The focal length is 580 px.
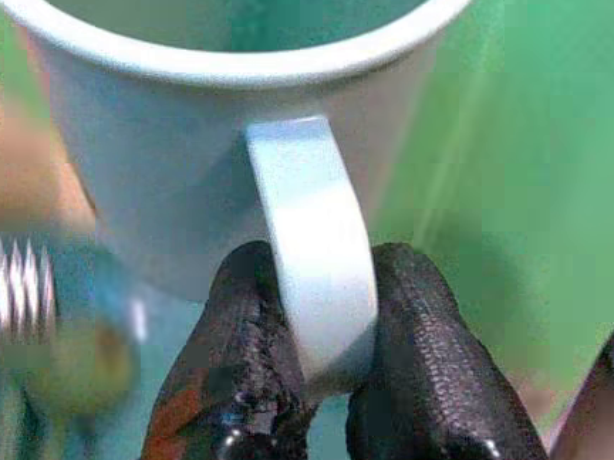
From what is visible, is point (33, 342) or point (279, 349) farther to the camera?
point (33, 342)

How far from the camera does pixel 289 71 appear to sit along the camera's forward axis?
7.5cm

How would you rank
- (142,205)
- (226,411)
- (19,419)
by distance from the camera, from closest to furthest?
(226,411) < (142,205) < (19,419)

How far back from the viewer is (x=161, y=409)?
6.6 cm

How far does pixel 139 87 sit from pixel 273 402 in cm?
4.5

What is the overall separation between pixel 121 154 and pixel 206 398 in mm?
48

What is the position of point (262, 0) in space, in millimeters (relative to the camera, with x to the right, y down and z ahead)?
(-13, -65, 161)

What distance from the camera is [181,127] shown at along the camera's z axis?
0.270 feet

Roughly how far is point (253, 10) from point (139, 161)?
0.089 metres

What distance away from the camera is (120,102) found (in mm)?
82

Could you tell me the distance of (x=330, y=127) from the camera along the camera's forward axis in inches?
3.45

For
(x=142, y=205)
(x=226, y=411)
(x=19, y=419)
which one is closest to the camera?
(x=226, y=411)

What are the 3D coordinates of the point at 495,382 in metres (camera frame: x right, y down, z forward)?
(0.020, 0.017, 0.064)

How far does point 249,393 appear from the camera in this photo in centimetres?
6.2

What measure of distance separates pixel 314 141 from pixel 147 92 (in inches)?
0.96

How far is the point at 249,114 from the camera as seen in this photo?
8.0 centimetres

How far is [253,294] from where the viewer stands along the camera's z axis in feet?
0.245

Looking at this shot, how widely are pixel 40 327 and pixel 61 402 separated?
0.108ft

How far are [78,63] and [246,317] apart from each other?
0.138 feet

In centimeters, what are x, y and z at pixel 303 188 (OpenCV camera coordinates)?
(-0.1, -0.6, 7.7)

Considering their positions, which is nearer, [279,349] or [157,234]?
[279,349]

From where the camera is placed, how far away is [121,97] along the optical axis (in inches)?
3.17

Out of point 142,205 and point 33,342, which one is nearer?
point 142,205
